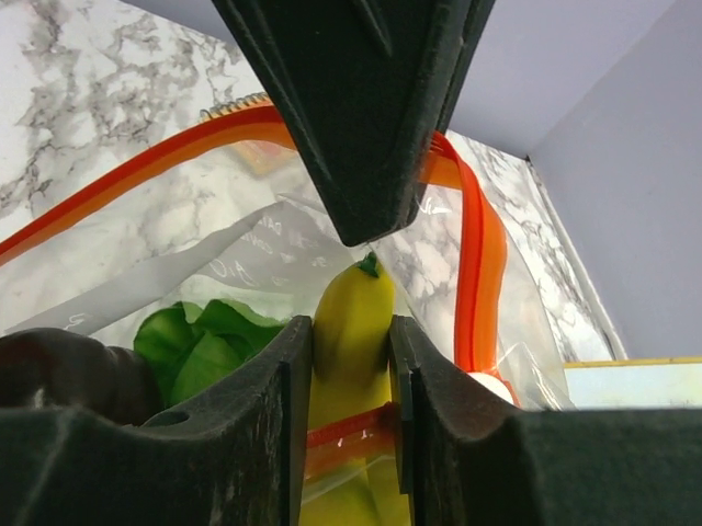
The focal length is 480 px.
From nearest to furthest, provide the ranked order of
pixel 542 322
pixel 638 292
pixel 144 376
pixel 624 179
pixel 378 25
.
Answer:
pixel 378 25, pixel 144 376, pixel 542 322, pixel 638 292, pixel 624 179

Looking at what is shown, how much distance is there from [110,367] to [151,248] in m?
0.224

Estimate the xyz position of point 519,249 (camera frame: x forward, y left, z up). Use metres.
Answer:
(0.603, -0.218, 0.018)

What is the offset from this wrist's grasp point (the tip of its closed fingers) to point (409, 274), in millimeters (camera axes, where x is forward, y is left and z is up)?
(331, -59, 8)

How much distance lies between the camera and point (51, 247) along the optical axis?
33.1 centimetres

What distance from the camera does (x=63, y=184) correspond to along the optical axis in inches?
14.24

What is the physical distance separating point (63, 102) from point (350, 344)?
396mm

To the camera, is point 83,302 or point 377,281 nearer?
point 377,281

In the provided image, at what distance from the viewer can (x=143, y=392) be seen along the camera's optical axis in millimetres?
166

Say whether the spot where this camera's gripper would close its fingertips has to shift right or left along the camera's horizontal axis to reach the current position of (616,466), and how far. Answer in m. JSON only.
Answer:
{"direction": "right", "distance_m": 0.017}

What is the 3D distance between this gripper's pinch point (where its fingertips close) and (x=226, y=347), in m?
0.058

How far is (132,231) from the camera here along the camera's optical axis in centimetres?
36.6

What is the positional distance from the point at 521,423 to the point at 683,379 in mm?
469

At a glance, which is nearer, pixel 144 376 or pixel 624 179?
pixel 144 376

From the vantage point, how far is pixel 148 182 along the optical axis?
1.307 ft

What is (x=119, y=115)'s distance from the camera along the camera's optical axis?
42.5 centimetres

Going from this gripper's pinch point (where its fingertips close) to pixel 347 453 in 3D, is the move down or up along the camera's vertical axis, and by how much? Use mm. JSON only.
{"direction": "down", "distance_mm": 33}

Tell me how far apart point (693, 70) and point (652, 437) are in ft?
2.400

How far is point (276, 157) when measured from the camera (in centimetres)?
48.3

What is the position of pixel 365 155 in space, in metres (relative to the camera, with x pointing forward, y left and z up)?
(0.091, -0.003, 0.021)

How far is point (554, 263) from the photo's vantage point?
2.050 feet

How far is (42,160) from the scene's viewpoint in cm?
36.6

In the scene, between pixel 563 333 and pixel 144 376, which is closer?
pixel 144 376

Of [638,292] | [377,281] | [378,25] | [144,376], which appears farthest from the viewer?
[638,292]

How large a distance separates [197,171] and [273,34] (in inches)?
14.24

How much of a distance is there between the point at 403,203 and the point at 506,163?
2.257 ft

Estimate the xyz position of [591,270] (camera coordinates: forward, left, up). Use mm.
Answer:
(662, -346, -10)
